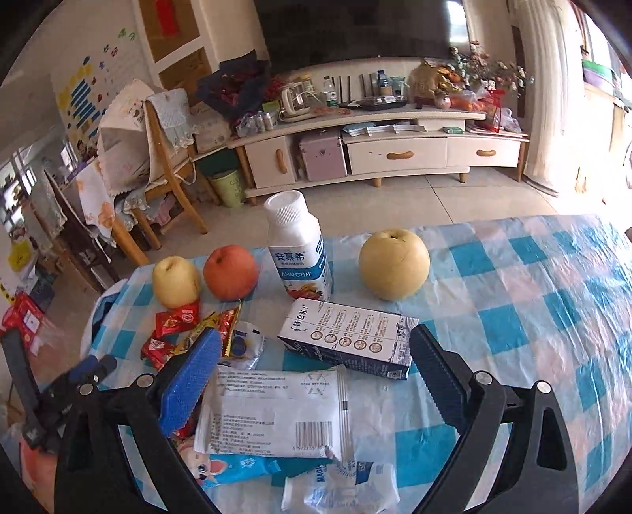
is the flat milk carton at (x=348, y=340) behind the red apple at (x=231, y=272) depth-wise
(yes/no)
No.
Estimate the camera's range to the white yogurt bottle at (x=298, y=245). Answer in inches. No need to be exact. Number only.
9
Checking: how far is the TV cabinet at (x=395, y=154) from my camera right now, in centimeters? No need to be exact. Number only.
114
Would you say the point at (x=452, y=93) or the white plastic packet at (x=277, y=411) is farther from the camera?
point at (x=452, y=93)
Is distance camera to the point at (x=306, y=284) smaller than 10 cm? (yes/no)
No.
